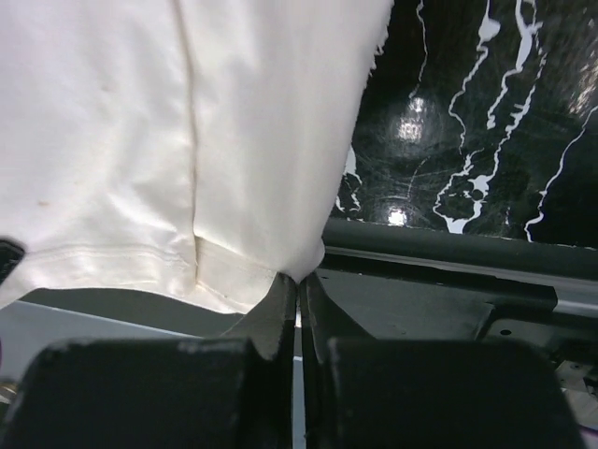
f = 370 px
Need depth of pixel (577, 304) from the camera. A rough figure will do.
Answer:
8 inches
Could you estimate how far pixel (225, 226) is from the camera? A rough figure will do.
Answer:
6 inches
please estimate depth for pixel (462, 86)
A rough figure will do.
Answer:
6 inches
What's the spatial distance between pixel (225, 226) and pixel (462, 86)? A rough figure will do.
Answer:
5 inches
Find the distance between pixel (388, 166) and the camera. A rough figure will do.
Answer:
7 inches
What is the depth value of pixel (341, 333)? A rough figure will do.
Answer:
3 inches
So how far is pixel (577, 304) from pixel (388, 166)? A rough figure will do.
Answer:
6 inches
